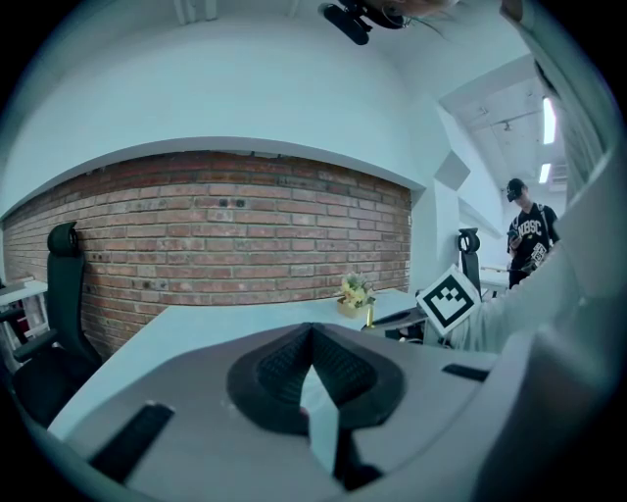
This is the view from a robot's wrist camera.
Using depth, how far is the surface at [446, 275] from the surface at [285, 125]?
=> 69.1 centimetres
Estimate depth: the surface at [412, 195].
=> 90.0 centimetres
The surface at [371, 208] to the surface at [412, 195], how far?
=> 41.2 centimetres
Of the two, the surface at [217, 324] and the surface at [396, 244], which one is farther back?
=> The surface at [396, 244]
